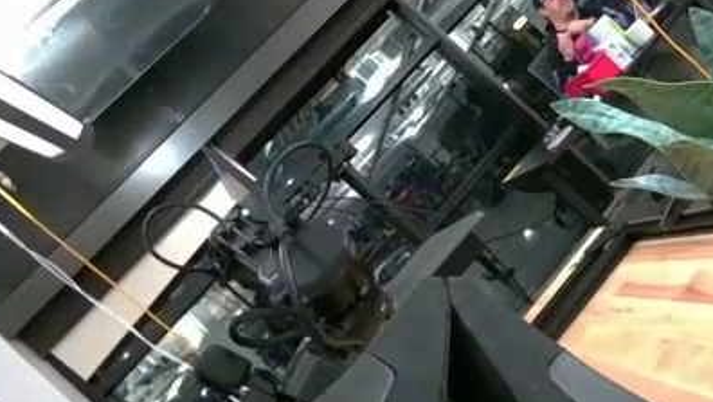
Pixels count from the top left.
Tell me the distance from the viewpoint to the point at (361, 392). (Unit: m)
0.064 m
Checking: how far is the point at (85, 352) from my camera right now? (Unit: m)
3.674 m
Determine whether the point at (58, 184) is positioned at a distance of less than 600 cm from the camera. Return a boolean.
True
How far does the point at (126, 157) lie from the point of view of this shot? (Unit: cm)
375.0 cm
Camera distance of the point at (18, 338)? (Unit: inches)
143.6 in
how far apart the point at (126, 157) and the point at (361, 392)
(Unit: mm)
3964 mm
